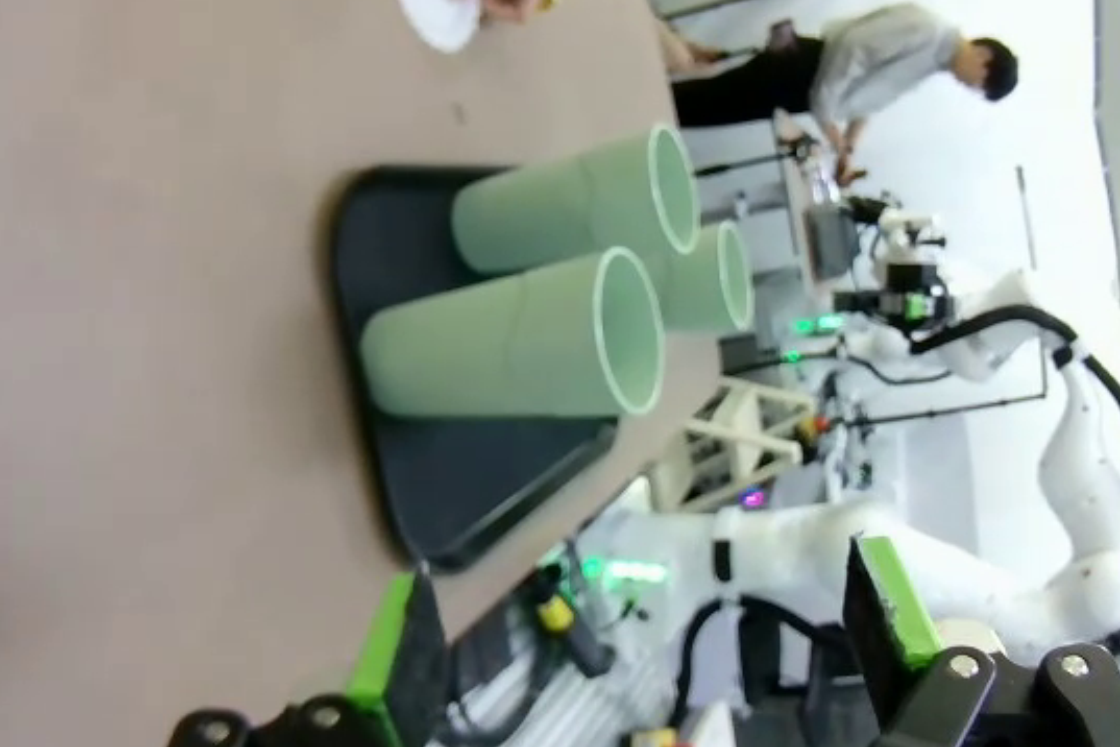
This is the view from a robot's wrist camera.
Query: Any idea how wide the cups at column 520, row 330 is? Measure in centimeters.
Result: 7.3 centimeters.
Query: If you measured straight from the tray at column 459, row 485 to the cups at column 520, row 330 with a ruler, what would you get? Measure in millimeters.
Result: 174 millimeters.
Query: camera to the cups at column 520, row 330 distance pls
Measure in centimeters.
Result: 37.6 centimeters.
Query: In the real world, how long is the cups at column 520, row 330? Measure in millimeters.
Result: 174 millimeters.
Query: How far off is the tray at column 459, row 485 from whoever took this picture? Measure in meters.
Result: 0.500 meters.
